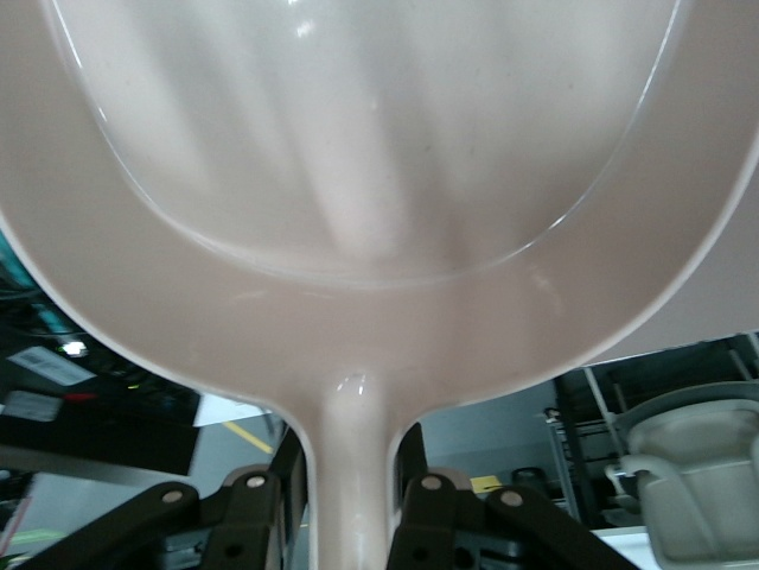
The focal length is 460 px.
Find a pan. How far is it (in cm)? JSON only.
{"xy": [380, 178], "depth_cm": 18.0}
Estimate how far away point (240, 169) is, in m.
0.18
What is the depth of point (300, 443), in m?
0.14
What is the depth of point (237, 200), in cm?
18.1
